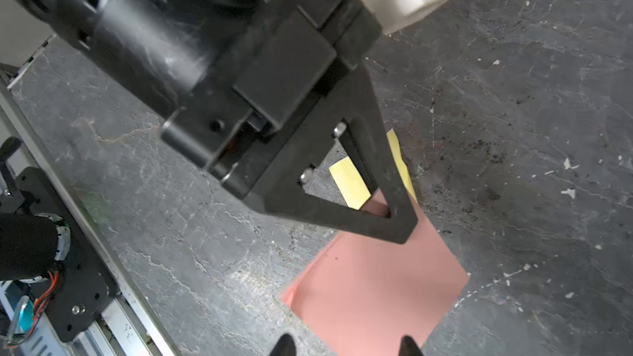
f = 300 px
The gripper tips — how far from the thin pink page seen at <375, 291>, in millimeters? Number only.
51
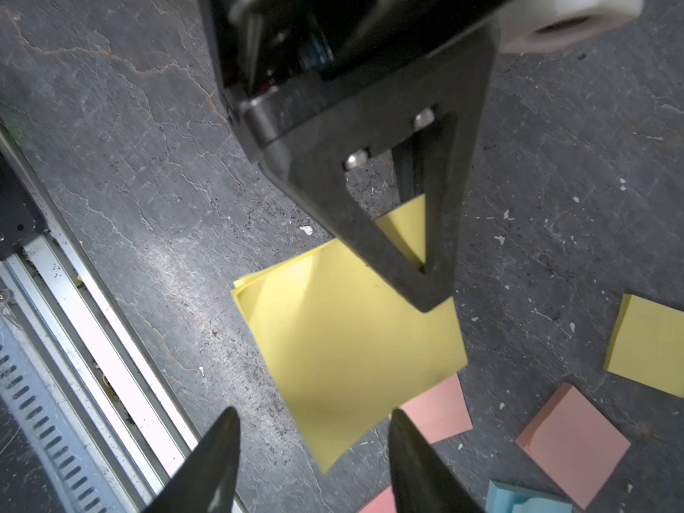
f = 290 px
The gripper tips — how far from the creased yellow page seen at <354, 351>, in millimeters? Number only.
27
